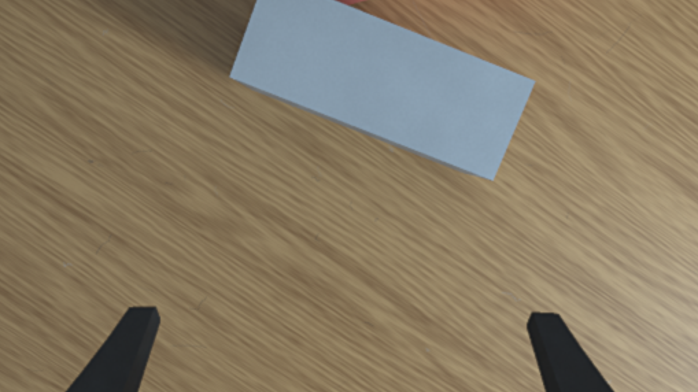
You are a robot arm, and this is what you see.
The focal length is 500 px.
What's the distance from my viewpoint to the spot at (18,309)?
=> The estimated depth of the spot at (18,309) from the camera is 219 mm.
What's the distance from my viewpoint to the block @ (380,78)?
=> The estimated depth of the block @ (380,78) from the camera is 168 mm.
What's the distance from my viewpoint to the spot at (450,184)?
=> The estimated depth of the spot at (450,184) from the camera is 216 mm.
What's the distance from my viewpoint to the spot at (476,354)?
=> The estimated depth of the spot at (476,354) from the camera is 224 mm.
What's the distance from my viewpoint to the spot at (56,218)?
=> The estimated depth of the spot at (56,218) from the camera is 215 mm.
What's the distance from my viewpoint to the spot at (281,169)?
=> The estimated depth of the spot at (281,169) from the camera is 214 mm.
